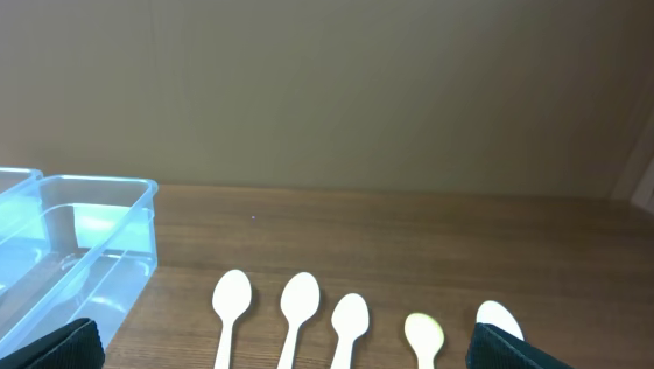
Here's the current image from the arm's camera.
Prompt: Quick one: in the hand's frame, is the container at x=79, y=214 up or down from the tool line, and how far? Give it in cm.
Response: 11.9 centimetres down.

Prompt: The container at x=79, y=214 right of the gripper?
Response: No

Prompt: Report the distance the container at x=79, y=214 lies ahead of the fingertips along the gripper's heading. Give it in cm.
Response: 30.6 centimetres forward.

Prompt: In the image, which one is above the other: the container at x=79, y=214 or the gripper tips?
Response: The container at x=79, y=214.

